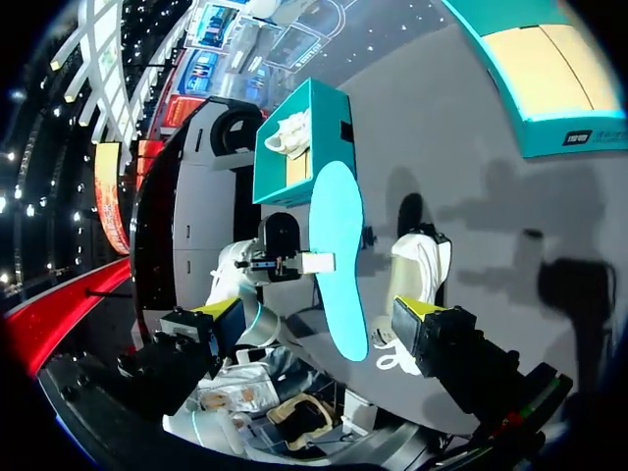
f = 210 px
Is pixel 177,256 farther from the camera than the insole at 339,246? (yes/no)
yes
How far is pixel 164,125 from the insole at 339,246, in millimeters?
about 6742 millimeters
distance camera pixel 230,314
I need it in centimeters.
about 8.4 centimeters
